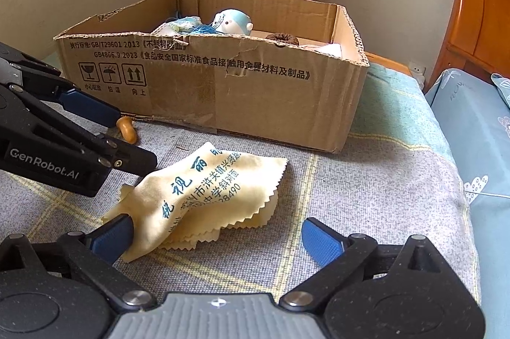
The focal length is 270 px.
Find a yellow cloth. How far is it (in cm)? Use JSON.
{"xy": [181, 206], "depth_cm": 12.7}
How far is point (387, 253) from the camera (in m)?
0.086
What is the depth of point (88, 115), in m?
0.193
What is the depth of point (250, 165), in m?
0.147
